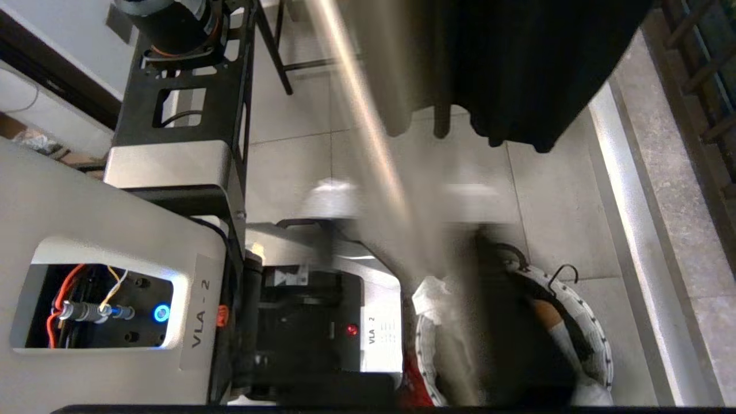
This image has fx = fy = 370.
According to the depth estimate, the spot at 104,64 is 1154 millimetres from the camera.
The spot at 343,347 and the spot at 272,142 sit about 841 millimetres from each other.
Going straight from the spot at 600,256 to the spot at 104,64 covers 1595 millimetres.
